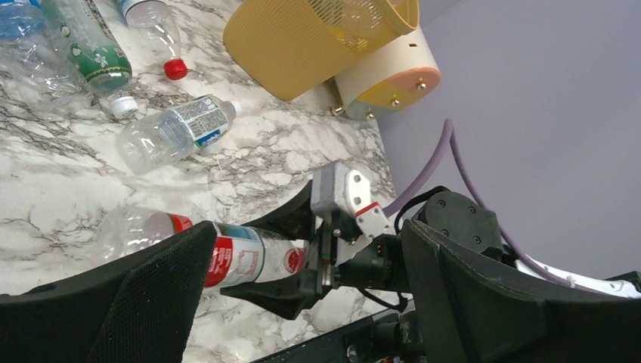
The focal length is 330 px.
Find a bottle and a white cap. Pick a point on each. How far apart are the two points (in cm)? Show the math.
Bottle: at (168, 135), depth ≈ 42.0 cm
White cap: at (123, 106), depth ≈ 40.3 cm
Gap across the image ≈ 5.9 cm
Depth gap = 42.0 − 40.3 = 1.7 cm
Straight-line distance = √(gap across the image² + depth gap²) = √(5.9² + 1.7²) = 6.1 cm
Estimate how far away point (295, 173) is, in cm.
66.6
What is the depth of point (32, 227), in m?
0.338
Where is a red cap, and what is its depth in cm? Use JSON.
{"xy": [177, 69], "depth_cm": 48.3}
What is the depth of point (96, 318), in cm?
7.0
